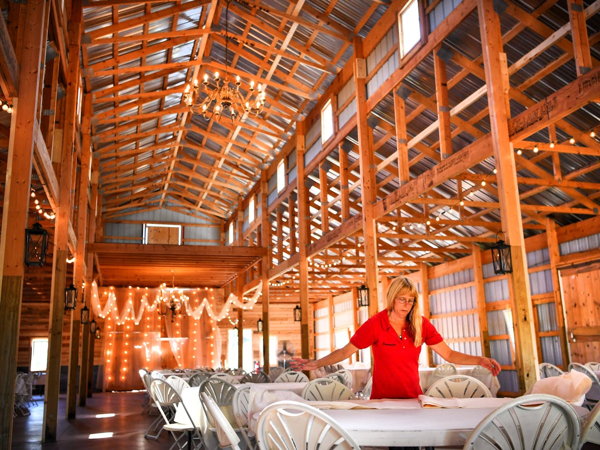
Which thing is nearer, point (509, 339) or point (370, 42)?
point (370, 42)

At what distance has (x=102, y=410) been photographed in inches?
509

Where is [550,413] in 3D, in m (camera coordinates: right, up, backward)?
(1.16, -0.87, -2.50)

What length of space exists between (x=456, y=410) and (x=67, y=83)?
980cm

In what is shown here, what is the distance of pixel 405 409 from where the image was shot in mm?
2955

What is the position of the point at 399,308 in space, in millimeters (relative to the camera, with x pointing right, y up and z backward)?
(632, -528, -3441)

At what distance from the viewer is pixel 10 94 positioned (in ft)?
19.6

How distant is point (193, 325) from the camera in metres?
24.1

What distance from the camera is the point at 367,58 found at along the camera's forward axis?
11942 mm

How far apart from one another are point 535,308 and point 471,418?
12.4m

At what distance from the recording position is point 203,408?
14.7 feet

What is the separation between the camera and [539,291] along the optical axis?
13716 mm

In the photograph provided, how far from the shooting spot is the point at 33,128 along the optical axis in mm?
5962

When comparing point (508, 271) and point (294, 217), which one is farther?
point (294, 217)

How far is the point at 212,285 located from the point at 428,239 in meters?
13.5

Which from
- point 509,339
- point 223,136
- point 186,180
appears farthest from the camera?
point 186,180

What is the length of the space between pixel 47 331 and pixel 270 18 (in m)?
17.7

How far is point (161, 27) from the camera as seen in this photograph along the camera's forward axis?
13650 millimetres

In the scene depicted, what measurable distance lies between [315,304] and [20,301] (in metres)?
23.5

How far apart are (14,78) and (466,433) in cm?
569

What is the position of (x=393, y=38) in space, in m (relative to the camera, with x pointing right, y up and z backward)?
(1.84, 3.68, -10.70)

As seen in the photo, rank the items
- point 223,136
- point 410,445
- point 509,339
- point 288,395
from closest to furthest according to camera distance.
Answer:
point 410,445, point 288,395, point 509,339, point 223,136

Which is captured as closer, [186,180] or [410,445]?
[410,445]
